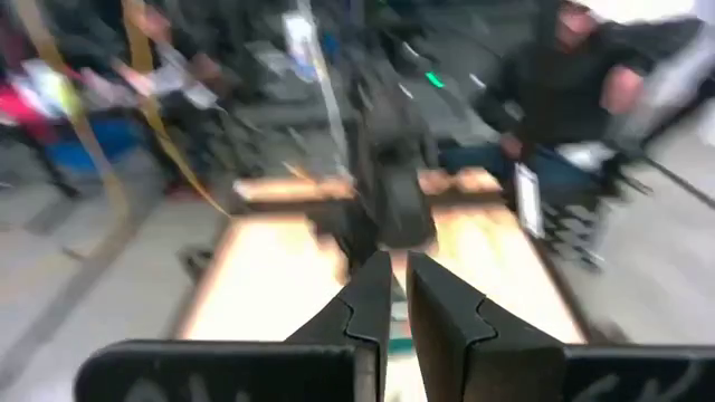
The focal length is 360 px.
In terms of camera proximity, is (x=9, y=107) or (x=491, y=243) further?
(x=9, y=107)

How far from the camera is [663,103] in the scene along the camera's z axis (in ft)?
3.995

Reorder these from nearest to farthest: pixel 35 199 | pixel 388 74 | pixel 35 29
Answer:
pixel 388 74 → pixel 35 29 → pixel 35 199

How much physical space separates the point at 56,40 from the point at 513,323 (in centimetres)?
350.0

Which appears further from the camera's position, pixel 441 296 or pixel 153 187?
pixel 153 187

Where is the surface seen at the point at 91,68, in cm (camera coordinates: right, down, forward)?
(-186.6, -94.6, 247.5)

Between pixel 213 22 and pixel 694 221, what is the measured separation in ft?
10.889

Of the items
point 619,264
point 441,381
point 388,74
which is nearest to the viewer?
point 441,381

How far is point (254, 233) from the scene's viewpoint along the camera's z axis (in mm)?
928

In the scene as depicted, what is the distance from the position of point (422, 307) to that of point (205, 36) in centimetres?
302.3

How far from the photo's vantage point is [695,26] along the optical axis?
116.0 centimetres

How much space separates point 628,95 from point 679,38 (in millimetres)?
213

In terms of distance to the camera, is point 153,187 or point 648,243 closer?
point 648,243

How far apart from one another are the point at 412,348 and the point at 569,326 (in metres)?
0.277

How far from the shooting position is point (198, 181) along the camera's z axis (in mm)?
2844

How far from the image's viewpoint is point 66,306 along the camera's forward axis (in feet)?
6.746

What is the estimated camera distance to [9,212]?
2990 mm

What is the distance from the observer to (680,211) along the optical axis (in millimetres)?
2126

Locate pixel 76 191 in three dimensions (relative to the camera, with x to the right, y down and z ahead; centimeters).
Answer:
(-253.4, -12.3, 319.1)

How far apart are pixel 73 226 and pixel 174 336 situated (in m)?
2.790

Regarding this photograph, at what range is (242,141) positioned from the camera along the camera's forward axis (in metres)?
2.532

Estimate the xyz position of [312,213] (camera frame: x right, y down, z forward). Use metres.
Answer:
(-0.131, 0.023, 0.979)

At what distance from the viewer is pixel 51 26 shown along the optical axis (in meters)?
2.498
